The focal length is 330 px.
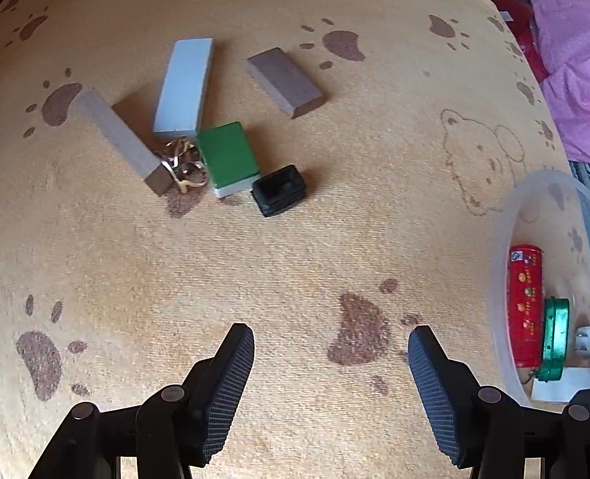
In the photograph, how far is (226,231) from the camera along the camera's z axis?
0.193 meters

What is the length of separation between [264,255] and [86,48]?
256 mm

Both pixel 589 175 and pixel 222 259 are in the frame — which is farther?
pixel 589 175

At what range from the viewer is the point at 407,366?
7.35 inches

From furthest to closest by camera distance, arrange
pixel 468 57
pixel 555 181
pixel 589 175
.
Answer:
pixel 589 175, pixel 468 57, pixel 555 181

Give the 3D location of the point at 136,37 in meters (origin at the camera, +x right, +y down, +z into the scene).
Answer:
(-0.146, -0.177, 0.223)

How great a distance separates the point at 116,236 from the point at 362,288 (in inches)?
6.22

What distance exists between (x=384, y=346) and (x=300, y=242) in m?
0.083

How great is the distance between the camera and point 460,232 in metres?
0.217

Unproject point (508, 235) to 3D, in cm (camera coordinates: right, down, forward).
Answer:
(14.2, -0.3, 18.4)

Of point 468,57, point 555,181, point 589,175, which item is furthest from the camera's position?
point 589,175

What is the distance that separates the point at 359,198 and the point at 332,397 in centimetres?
12.7

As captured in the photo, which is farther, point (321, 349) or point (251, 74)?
point (251, 74)

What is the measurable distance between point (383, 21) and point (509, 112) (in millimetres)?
160

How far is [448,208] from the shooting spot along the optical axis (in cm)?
22.0

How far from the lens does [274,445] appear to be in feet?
0.538

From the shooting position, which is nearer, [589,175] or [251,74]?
[251,74]

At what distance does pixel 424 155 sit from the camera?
22.9 centimetres

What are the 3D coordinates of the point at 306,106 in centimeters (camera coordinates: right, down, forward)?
(0.7, -9.2, 21.4)

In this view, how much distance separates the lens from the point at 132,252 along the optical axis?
18.2 cm

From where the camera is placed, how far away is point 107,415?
0.070 metres

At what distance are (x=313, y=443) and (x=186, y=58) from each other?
0.273 m

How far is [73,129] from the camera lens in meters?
0.195
